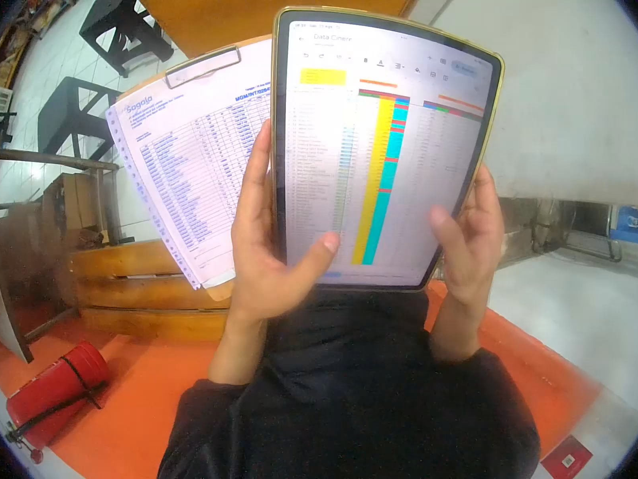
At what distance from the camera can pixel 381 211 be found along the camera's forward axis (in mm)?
200

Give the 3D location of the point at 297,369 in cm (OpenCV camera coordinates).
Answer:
(-2.9, 17.5, 29.7)

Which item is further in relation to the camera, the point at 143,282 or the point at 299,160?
the point at 143,282

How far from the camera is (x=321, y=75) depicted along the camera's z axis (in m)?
0.133

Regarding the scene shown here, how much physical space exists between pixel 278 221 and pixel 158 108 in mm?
209

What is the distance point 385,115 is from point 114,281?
0.855 metres

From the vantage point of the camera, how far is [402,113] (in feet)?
0.482

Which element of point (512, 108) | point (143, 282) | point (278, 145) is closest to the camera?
point (278, 145)

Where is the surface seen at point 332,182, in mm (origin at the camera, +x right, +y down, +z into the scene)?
(10, -43, 185)

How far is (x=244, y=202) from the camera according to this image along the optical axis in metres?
0.174

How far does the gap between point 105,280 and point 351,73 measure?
2.878 ft

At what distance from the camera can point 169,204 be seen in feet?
0.899

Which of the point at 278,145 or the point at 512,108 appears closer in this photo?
the point at 278,145

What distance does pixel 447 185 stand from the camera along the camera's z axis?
0.595 feet

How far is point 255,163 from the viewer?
0.166 meters

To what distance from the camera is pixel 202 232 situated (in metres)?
0.308

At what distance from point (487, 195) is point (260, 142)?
189mm

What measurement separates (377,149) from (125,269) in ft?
2.496

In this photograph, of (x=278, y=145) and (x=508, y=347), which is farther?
(x=508, y=347)

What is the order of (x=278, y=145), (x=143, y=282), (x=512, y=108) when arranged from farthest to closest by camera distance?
1. (x=143, y=282)
2. (x=512, y=108)
3. (x=278, y=145)

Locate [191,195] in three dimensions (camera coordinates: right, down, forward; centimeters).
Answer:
(-16.4, -5.6, 28.2)

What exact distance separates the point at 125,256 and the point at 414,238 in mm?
739

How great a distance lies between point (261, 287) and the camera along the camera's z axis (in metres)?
0.189
